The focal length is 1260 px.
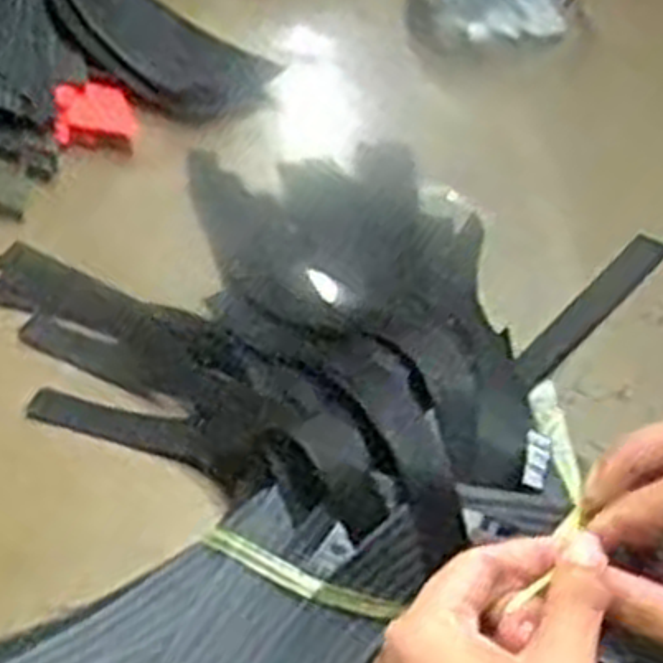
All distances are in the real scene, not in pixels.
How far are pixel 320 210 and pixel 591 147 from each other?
14.7 cm

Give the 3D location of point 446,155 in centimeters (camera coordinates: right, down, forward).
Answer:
(5.8, -8.9, 66.0)

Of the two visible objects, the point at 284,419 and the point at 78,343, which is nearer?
the point at 284,419

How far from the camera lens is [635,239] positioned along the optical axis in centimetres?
63.2

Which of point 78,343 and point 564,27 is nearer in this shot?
point 78,343

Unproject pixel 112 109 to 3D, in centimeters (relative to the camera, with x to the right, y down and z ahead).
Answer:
(-11.8, -11.9, 68.6)

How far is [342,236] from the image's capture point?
621 millimetres

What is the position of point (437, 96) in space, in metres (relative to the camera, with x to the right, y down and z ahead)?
(0.056, -0.124, 0.688)

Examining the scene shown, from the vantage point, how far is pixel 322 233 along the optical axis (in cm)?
62.6

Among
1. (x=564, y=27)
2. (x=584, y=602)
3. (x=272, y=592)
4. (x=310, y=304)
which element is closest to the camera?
(x=584, y=602)

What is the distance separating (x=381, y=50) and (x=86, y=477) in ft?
1.01

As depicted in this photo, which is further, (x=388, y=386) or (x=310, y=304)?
(x=310, y=304)

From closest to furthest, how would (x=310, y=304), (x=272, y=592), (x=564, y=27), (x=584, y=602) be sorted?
(x=584, y=602) < (x=272, y=592) < (x=310, y=304) < (x=564, y=27)

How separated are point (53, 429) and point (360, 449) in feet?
0.61

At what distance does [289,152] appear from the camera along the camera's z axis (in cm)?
67.4

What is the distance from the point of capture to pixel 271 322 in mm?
563

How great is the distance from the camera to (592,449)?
1.777ft

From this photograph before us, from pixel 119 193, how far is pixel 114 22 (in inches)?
4.60

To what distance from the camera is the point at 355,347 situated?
49.2 cm

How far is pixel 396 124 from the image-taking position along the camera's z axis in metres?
0.68

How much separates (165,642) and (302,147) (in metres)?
0.31

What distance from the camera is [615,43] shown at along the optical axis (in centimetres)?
71.9

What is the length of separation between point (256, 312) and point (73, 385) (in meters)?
0.09
